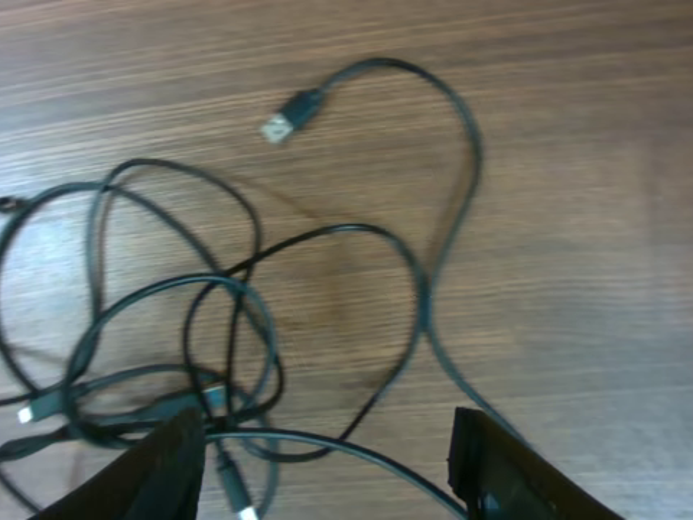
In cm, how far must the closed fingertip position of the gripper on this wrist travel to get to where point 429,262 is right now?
16.0

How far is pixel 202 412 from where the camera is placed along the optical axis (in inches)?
9.73

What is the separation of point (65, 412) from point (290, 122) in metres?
0.196

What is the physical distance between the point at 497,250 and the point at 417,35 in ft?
0.390

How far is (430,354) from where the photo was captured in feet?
0.802

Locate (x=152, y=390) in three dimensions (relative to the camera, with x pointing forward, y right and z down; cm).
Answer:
(24.9, -10.5, 7.0)

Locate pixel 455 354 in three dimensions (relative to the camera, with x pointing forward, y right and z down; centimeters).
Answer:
(24.4, 5.6, 4.9)

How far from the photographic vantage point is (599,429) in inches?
9.55

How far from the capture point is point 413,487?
0.805 ft

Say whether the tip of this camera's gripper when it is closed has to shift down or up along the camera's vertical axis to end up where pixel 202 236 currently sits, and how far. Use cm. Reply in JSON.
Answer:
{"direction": "up", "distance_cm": 4.7}

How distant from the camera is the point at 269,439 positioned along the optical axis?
0.247 m

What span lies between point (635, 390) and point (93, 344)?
0.940ft

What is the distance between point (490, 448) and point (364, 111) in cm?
19.9

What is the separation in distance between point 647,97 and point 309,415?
9.41 inches

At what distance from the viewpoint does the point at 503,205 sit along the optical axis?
0.797ft

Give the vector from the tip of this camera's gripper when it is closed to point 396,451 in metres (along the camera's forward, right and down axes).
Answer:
(0.151, 0.029, 0.065)

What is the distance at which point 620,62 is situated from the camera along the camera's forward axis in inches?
9.47

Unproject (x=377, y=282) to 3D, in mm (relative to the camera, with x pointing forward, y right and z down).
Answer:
(245, 16, 12)

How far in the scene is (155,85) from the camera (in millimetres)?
247

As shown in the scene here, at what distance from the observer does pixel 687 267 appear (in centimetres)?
24.1

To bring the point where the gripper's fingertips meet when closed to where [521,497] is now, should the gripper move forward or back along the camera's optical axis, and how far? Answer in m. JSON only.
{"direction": "back", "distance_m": 0.028}

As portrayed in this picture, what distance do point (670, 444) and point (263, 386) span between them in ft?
0.695
